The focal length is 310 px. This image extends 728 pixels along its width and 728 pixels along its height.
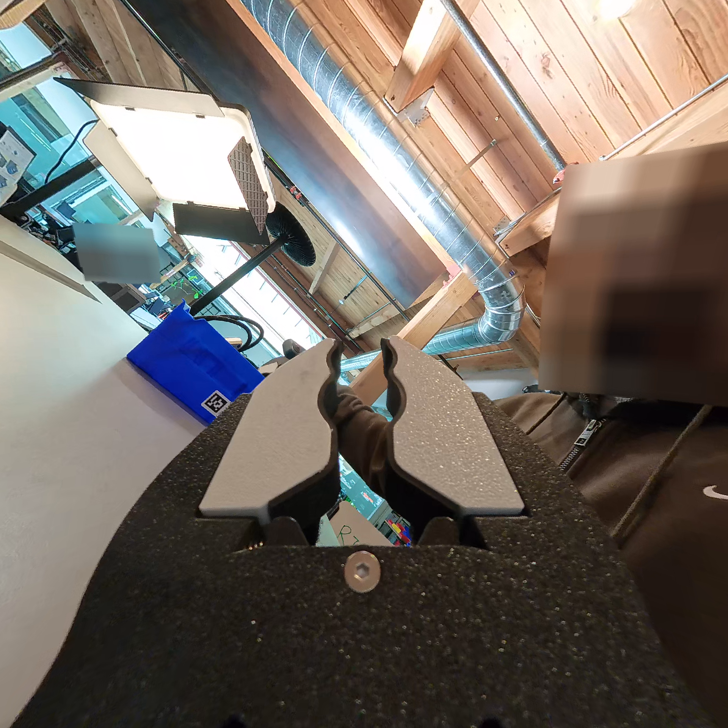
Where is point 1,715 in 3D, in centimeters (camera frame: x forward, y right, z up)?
(7.3, -8.7, -8.4)

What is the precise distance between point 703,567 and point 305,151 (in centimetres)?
274.1

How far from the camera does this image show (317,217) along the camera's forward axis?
3.576 metres

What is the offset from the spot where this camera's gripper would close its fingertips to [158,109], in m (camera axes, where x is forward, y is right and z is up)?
(0.365, -0.341, 0.415)

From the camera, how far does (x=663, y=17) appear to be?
130.6 cm

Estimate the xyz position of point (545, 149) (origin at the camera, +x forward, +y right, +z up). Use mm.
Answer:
(1447, 861, 1017)

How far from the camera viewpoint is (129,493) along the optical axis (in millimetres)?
178

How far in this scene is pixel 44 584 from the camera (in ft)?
0.340

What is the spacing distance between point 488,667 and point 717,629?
0.223m

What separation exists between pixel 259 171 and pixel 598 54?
1992 millimetres

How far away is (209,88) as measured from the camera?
215.9 centimetres

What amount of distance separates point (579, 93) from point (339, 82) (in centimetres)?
130.3

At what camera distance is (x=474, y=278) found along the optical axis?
6.545 feet

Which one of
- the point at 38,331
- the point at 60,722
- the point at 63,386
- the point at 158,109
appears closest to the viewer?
the point at 60,722

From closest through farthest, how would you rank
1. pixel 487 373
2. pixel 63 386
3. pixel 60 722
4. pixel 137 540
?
pixel 60 722 → pixel 137 540 → pixel 63 386 → pixel 487 373

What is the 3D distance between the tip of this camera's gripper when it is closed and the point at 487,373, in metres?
3.879

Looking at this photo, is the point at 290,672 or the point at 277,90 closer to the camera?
the point at 290,672

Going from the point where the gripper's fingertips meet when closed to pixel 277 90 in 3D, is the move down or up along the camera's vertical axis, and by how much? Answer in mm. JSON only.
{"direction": "up", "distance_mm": 1986}

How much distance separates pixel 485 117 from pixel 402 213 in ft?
2.575

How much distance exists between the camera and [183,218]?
2.384ft

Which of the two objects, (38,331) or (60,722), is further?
(38,331)

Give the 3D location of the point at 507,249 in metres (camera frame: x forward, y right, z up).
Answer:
(2.215, 1.038, 0.829)

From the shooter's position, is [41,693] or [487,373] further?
[487,373]

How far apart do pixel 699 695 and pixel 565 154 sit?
2508mm

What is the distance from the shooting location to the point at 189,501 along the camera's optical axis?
0.211 ft

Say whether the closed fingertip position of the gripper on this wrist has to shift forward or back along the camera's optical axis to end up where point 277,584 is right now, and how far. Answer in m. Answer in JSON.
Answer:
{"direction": "back", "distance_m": 0.096}

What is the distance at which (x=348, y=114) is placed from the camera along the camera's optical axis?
1.778 metres
